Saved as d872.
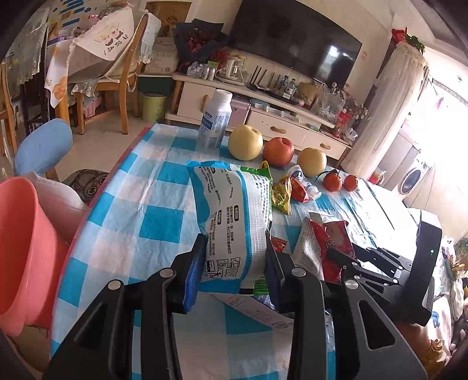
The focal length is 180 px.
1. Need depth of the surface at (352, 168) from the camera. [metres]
1.63 meters.
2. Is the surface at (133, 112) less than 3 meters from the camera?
Yes.
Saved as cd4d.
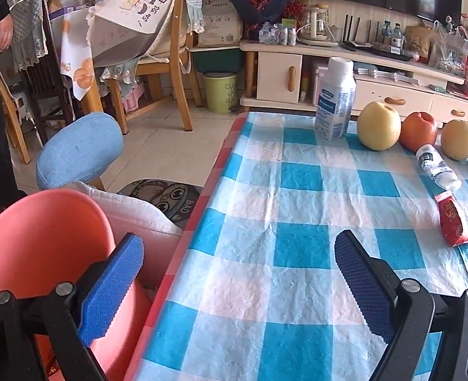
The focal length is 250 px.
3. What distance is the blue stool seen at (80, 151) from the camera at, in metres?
0.45 meters.
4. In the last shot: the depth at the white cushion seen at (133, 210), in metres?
0.27 meters.
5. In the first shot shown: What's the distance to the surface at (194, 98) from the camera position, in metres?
1.18 meters.
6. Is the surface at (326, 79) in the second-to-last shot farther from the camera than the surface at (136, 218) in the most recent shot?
Yes.
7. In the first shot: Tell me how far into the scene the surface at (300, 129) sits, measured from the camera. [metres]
1.43 meters.
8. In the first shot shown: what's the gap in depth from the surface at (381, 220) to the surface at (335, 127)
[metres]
1.03 meters.
